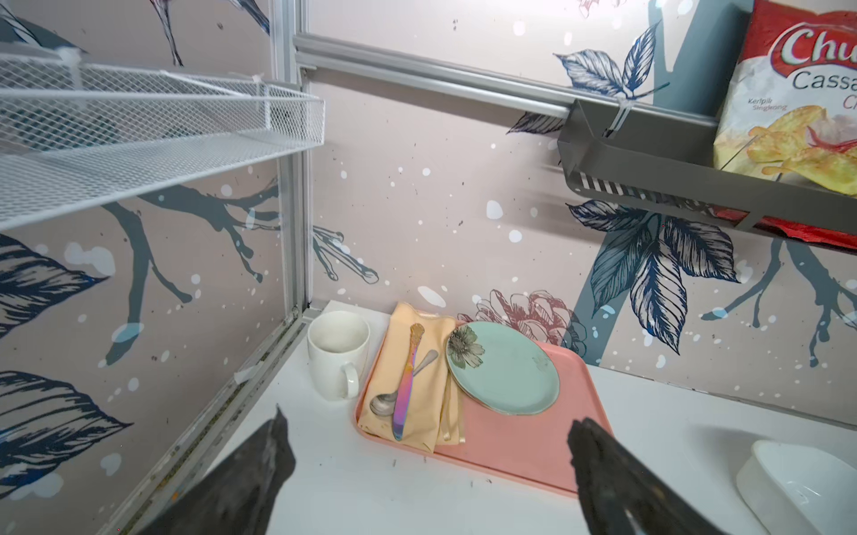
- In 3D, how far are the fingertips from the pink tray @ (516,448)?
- Approximately 0.395 m.
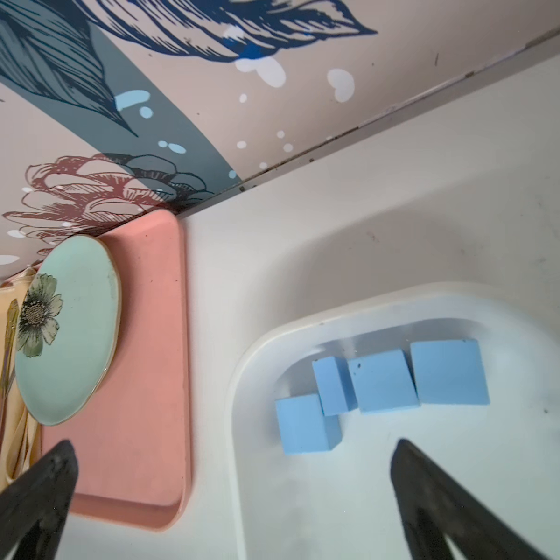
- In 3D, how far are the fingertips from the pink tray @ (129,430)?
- Approximately 0.246 m.
